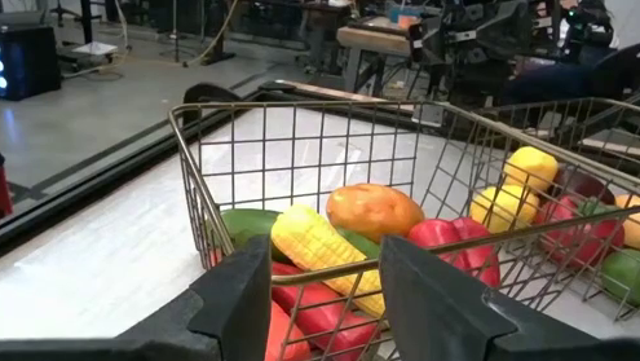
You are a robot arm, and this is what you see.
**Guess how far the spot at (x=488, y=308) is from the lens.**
It's about 0.07 m away.

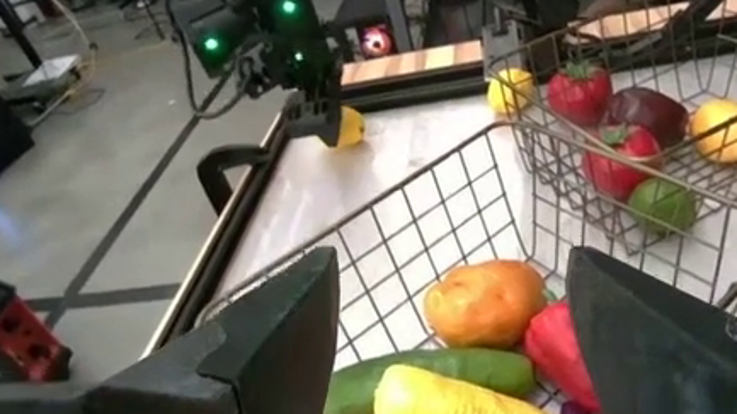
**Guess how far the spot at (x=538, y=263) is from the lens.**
It's about 0.47 m away.

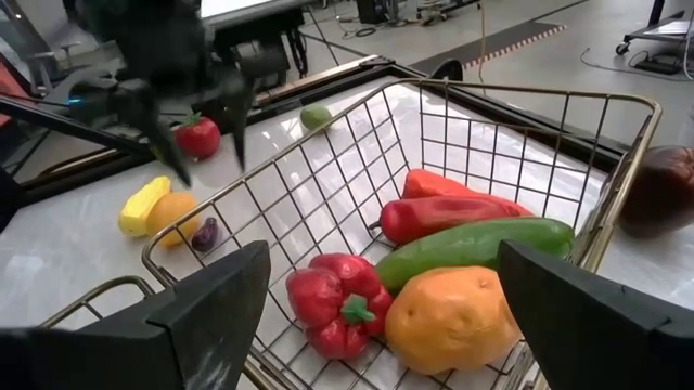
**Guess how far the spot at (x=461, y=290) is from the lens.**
It's about 0.23 m away.

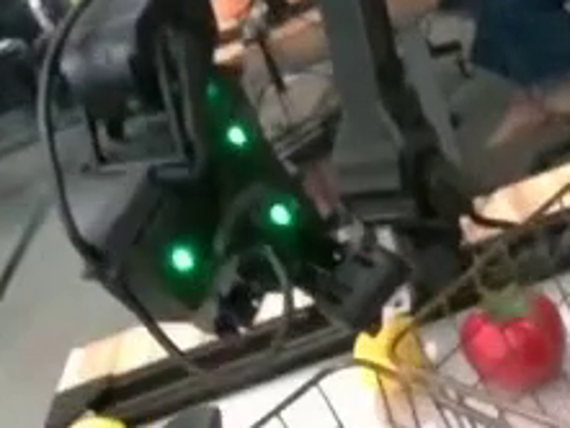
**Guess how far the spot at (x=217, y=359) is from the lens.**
It's about 0.74 m away.

